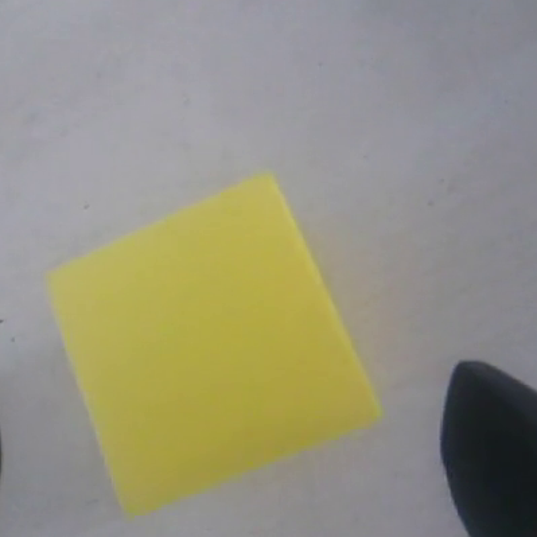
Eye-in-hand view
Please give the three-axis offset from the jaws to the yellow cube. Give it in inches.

right by 0.1, up by 0.2, forward by 0.9

